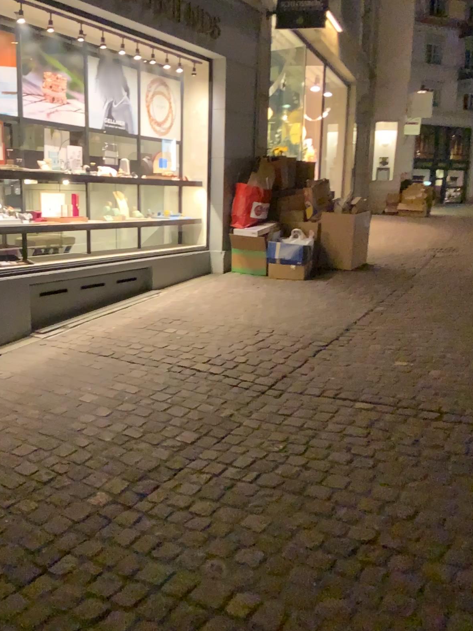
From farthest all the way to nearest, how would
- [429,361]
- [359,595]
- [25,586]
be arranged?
[429,361]
[25,586]
[359,595]

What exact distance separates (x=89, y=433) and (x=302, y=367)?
145 centimetres

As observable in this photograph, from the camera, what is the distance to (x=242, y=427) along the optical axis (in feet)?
10.5

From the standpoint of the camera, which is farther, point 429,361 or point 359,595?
point 429,361

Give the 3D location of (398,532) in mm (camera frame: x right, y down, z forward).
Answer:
(563, 752, 2234)

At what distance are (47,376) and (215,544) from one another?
2010 millimetres

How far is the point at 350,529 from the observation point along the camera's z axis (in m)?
2.27

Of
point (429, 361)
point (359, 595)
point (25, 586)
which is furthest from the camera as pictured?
point (429, 361)

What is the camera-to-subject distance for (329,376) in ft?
12.6

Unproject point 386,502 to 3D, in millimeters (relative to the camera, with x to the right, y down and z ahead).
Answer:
(567, 706, 2428)

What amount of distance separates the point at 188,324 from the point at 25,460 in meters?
2.14

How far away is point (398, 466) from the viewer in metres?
2.69

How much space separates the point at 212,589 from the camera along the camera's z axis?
79.4 inches

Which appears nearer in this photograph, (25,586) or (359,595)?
(359,595)

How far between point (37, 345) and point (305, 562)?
9.45 feet

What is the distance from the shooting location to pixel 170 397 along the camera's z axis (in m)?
3.59

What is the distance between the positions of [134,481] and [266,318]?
8.10ft

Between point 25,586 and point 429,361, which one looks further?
point 429,361

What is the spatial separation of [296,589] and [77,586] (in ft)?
2.35

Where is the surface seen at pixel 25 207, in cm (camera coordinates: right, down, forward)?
(-163, -83, 487)

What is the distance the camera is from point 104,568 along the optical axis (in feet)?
7.10

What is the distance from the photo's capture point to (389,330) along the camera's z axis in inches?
183

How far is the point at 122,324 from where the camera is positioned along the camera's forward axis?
4.87m
